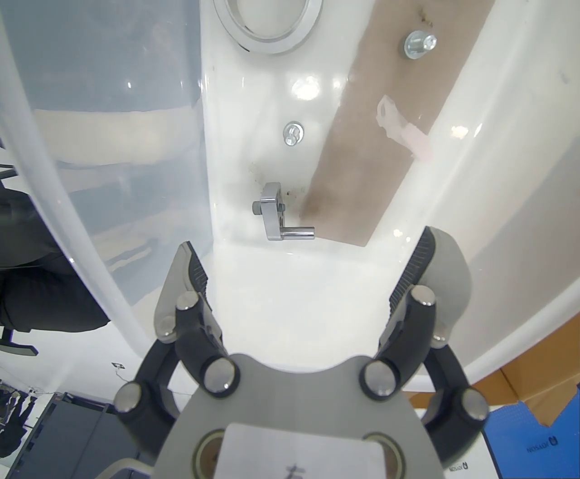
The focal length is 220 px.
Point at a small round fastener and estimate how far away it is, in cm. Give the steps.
Pixel: (294, 133)
Edges: (291, 122), (295, 145)
Size in the image = √((295 − 291)² + (145 − 122)²) = 23 px
Real size ≈ 1.4 cm
Distance from the camera = focal length × real size ÷ size in the image = 220 × 1.4 ÷ 23 = 13.4 cm
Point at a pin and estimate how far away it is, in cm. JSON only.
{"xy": [277, 219], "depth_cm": 14.9}
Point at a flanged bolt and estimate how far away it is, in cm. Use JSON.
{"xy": [419, 44], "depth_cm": 9.9}
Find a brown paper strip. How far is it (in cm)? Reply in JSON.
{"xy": [362, 163], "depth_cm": 14.7}
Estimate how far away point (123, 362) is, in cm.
216.6
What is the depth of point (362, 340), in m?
0.295
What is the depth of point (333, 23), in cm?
10.3
